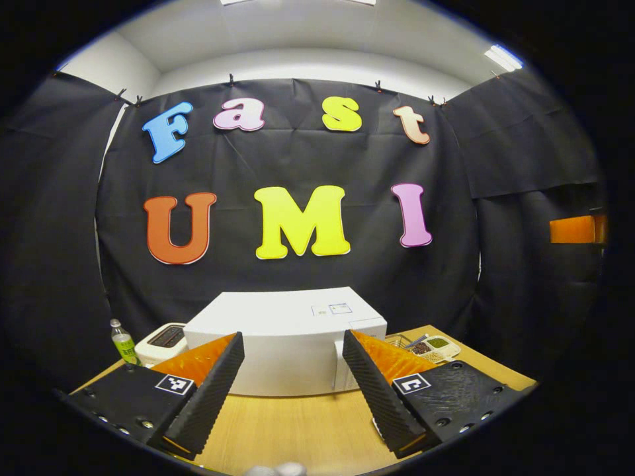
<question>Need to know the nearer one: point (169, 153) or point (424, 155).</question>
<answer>point (169, 153)</answer>
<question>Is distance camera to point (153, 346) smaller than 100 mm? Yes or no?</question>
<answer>No</answer>
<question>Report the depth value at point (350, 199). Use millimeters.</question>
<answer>765</answer>
